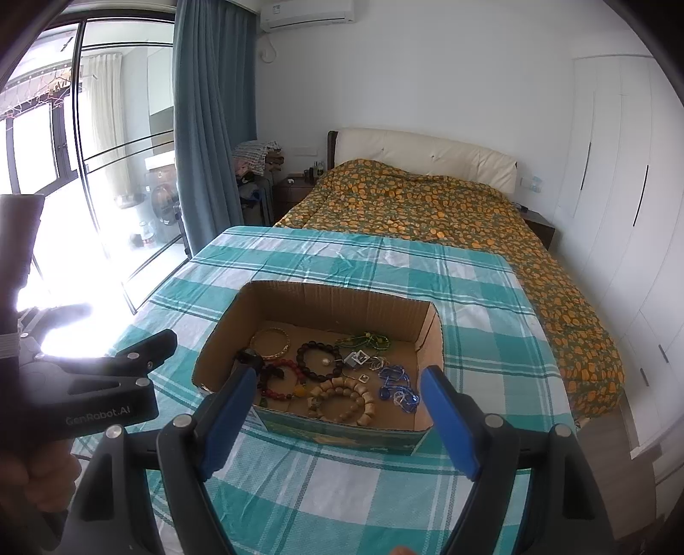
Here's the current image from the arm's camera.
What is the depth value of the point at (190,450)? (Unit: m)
About 0.07 m
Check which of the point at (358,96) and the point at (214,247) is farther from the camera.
The point at (358,96)
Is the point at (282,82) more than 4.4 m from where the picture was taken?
No
